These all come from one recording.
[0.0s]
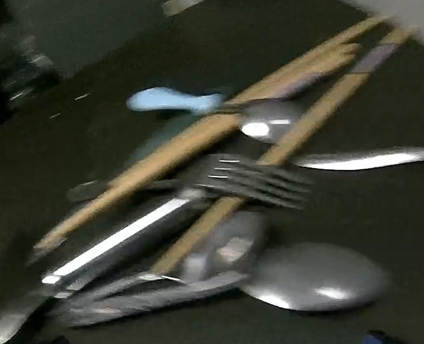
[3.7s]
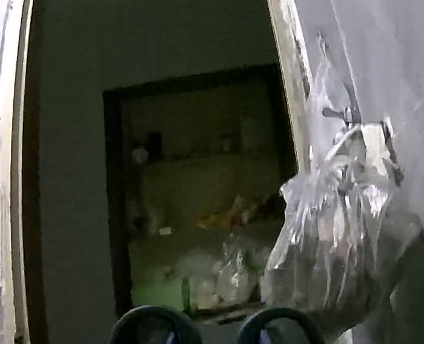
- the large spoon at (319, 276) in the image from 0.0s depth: 18 cm.
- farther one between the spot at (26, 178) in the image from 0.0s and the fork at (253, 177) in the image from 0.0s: The spot at (26, 178) in the image from 0.0s.
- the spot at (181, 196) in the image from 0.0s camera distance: 24 cm.
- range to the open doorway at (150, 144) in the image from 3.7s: 241 cm.
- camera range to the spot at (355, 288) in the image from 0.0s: 17 cm.
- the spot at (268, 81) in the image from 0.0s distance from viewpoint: 31 cm.
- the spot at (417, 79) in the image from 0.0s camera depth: 25 cm.
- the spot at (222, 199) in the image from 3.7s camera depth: 228 cm.
